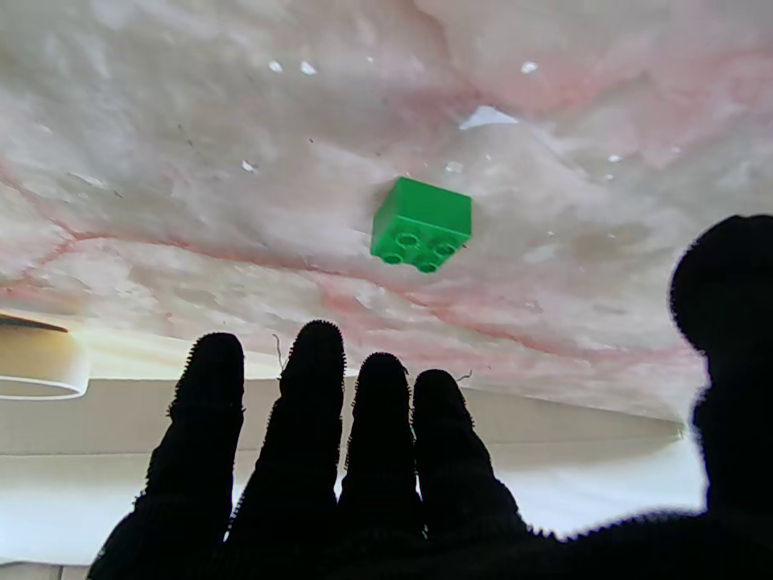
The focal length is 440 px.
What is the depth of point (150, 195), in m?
0.202
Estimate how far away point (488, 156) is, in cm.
16.0
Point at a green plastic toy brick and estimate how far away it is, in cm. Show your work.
Position in the image: (421, 220)
Opposite edges: (375, 214), (466, 241)
Size in pixels = √((466 - 375)² + (241 - 214)²) = 95 px
Actual size ≈ 4.0 cm
Distance = focal length · actual size / size in pixels = 440 · 4.0 / 95 = 18.5 cm
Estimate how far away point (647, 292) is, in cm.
23.6
